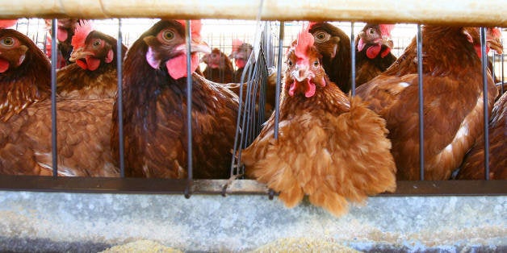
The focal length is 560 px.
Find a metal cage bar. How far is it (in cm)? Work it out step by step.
Pixel: (54, 97)
Edge pixels: (54, 18), (54, 176)
Size in the image = 176 - 18 = 158 px
Physical size ≈ 26.3 cm
Distance = focal length * physical size / size in the image = 560 * 26.3 / 158 = 93.2 cm
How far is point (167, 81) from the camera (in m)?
1.131
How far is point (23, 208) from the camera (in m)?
0.827
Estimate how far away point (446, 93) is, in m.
1.166
